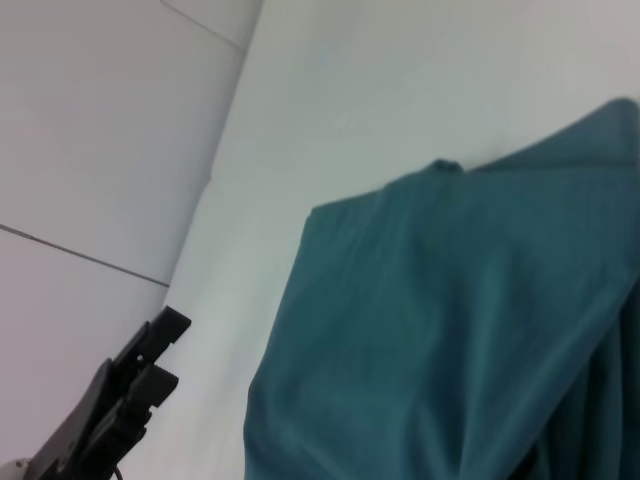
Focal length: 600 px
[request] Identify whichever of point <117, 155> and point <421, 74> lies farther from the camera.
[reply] Point <117, 155>.
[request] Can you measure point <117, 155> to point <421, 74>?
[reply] ~51.1 centimeters.
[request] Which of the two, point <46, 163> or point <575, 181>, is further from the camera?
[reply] Point <46, 163>.
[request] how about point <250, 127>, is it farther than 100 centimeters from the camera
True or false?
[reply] False.
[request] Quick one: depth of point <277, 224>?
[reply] ~59.4 centimeters.
